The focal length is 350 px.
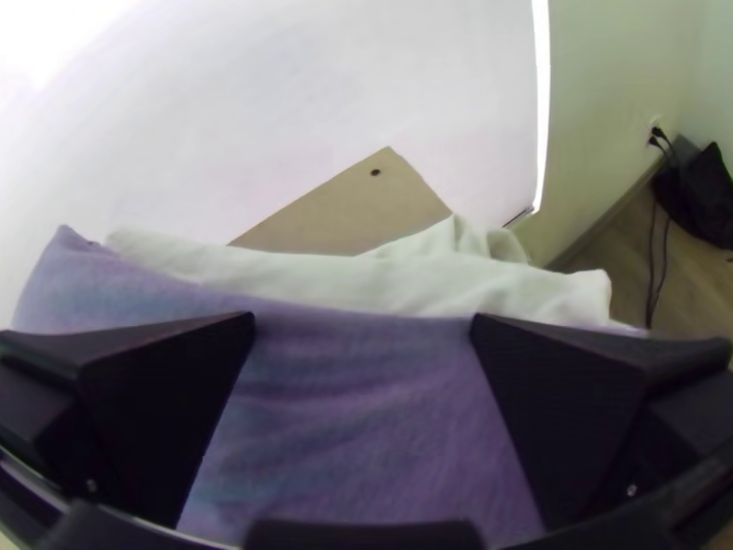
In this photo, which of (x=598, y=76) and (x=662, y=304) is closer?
(x=598, y=76)

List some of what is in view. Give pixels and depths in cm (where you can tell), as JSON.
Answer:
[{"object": "blue cloth", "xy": [365, 428]}, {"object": "white cloth", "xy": [336, 280], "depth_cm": 13.1}]

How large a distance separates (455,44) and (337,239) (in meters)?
0.273

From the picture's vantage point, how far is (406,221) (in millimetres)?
205

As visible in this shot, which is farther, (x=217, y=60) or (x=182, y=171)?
(x=182, y=171)

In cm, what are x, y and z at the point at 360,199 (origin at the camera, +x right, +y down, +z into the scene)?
(-0.4, -4.9, 22.5)

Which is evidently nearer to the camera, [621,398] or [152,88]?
[621,398]

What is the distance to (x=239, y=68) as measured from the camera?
242mm

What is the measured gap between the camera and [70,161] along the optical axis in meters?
0.216

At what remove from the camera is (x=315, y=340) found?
10.7cm

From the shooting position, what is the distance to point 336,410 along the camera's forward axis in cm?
9.8

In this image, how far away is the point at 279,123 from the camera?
29.9 centimetres

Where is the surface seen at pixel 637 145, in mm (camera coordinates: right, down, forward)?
(679, -298, 630)

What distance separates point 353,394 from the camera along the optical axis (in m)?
0.100

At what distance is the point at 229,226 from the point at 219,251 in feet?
0.720

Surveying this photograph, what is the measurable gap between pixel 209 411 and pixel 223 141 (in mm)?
273

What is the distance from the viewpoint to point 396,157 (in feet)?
0.763

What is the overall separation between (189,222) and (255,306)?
0.265m
